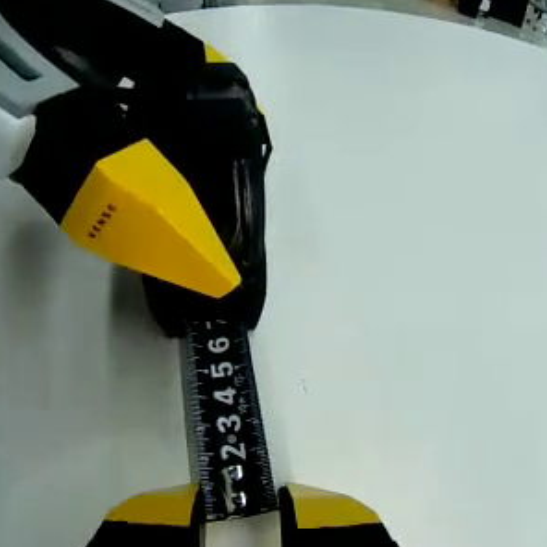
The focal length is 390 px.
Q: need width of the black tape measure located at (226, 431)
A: 24 millimeters
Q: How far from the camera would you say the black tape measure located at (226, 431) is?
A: 120 millimeters
